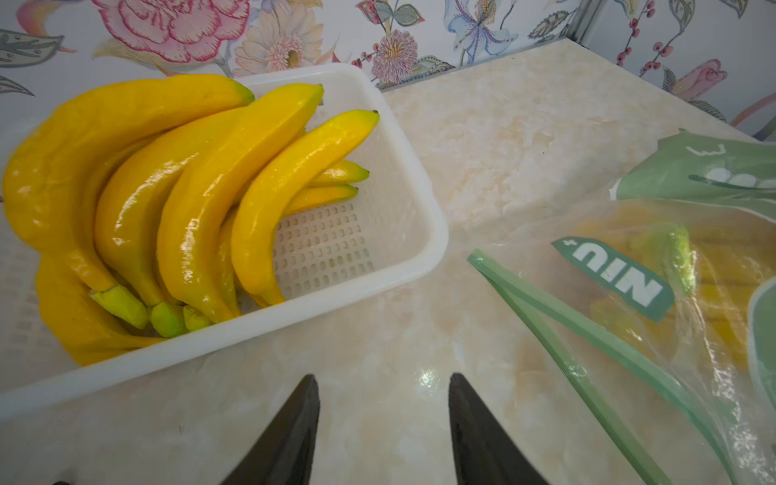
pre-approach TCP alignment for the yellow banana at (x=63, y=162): 7.7 inches left, then 2.0 inches up
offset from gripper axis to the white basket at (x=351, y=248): 1.4 inches left, then 2.3 inches down
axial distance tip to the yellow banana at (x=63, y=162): 4.1 inches
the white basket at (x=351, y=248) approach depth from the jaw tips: 7.8 inches
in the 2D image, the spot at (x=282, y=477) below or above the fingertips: below
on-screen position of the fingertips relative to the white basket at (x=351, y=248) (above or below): below
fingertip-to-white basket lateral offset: 1.4 inches left
